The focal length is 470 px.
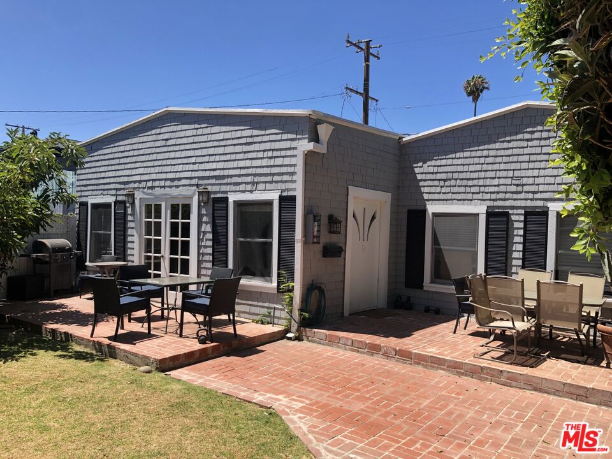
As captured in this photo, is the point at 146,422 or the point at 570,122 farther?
the point at 146,422

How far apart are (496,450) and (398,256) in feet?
18.6

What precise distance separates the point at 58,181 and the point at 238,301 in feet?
13.2

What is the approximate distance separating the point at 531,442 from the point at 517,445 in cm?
16

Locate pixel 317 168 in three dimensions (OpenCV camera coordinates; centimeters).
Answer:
(17, -95, 728)

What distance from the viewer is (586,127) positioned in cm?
181

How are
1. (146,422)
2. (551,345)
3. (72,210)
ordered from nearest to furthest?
(146,422), (551,345), (72,210)

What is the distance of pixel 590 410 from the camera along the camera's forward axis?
454 centimetres

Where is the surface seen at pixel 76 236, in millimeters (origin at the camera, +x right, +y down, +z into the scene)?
(-5309, 155, 10797)

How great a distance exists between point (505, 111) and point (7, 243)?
26.5 feet

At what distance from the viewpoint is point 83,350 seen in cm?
612

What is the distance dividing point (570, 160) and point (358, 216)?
6352mm

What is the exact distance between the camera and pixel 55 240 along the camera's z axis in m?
9.69

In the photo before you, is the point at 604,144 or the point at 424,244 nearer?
the point at 604,144

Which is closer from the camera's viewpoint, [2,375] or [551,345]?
[2,375]

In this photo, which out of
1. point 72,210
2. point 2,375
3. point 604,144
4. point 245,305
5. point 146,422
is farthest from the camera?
point 72,210

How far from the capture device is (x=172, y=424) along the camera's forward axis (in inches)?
151

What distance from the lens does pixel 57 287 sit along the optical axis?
9.53m

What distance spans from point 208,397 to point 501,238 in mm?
5694

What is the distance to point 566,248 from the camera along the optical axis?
24.4 feet

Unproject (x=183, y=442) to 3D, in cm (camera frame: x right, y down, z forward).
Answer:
(-92, 161, 353)

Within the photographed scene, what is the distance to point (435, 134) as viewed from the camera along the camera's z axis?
28.7ft

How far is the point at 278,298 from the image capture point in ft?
24.2
